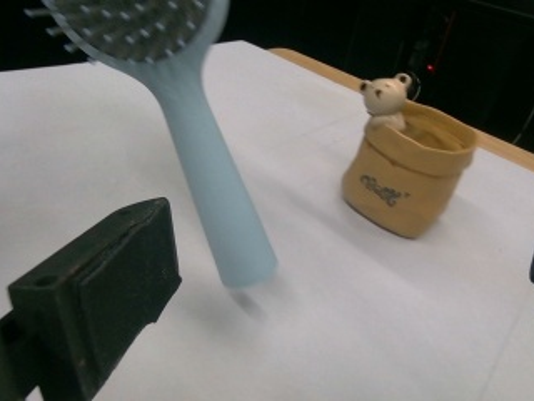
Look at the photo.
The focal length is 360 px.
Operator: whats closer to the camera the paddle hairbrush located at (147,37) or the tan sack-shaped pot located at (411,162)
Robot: paddle hairbrush
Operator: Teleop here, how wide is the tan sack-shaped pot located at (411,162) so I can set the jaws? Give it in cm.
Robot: 7.2
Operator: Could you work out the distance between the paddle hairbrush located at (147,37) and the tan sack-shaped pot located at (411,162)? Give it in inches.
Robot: 6.4
